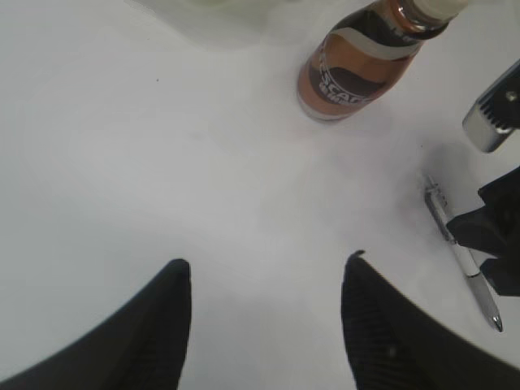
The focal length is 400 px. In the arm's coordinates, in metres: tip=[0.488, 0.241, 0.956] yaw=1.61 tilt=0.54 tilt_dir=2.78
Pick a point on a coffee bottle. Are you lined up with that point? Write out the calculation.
Coffee bottle: at (369, 49)
Going straight down, the gripper lands at: (205, 252)
Error right in the image ≈ 0.082 m
Error up in the image ≈ 0.125 m
Image right, in the arm's axes = (cos(yaw), sin(yaw)) = (cos(1.61), sin(1.61)) = (-0.039, 0.999)
Image up, in the arm's axes = (-sin(yaw), cos(yaw)) = (-0.999, -0.039)
Move = error right × image right + error up × image up = 0.082 × (-0.039, 0.999) + 0.125 × (-0.999, -0.039) = (-0.128, 0.077) m
Goal = tip + move = (0.488, 0.241) + (-0.128, 0.077) = (0.360, 0.318) m
Distance to move = √((-0.128)² + 0.077²) = 0.149 m
Lined up (within 0.02 m)? 0.149 ≥ 0.02, so no
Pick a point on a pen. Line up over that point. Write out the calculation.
Pen: at (434, 198)
Going straight down, the gripper lands at: (205, 252)
Error right in the image ≈ 0.193 m
Error up in the image ≈ 0.047 m
Image right, in the arm's axes = (cos(yaw), sin(yaw)) = (cos(1.61), sin(1.61)) = (-0.039, 0.999)
Image up, in the arm's axes = (-sin(yaw), cos(yaw)) = (-0.999, -0.039)
Move = error right × image right + error up × image up = 0.193 × (-0.039, 0.999) + 0.047 × (-0.999, -0.039) = (-0.054, 0.191) m
Goal = tip + move = (0.488, 0.241) + (-0.054, 0.191) = (0.434, 0.432) m
Distance to move = √((-0.054)² + 0.191²) = 0.198 m
Lined up already (within 0.02 m)? 0.198 ≥ 0.02, so no
